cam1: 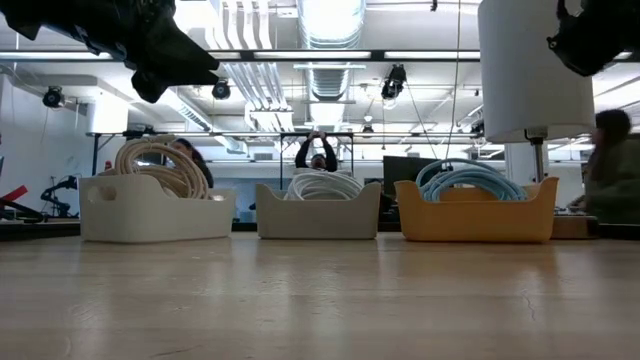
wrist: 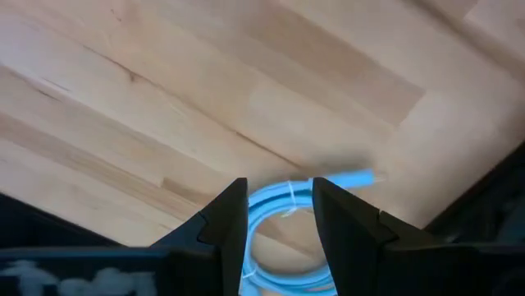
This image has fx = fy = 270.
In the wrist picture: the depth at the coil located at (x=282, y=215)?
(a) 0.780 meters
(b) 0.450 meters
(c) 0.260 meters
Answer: (c)
